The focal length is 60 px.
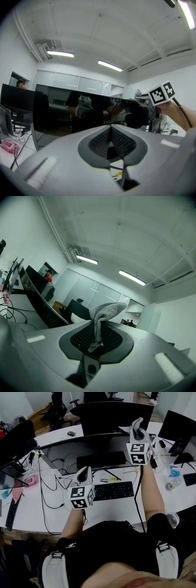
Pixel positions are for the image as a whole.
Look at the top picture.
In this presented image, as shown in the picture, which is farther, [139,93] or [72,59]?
[72,59]

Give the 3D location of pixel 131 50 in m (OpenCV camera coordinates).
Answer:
(1.415, -2.155, 1.836)

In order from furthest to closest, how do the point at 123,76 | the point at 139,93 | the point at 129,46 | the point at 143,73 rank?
1. the point at 123,76
2. the point at 143,73
3. the point at 129,46
4. the point at 139,93

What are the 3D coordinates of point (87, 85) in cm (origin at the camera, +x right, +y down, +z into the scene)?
(-52.8, -61.0, 275.2)

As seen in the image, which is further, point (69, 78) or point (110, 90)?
point (110, 90)

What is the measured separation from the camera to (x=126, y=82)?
344.4 cm

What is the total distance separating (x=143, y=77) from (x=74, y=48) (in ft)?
12.559

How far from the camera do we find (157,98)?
0.138 meters

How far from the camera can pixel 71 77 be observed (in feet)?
8.434

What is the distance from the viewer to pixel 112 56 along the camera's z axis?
8.347 ft

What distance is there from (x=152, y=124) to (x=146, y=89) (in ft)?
7.368

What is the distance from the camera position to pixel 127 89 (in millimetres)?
2935

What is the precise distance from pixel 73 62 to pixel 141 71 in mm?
3629

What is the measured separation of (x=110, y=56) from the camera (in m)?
2.579

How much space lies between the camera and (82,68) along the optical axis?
2.740m

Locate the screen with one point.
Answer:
[81,111]

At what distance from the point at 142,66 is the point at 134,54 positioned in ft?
2.795

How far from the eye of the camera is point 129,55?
7.067ft
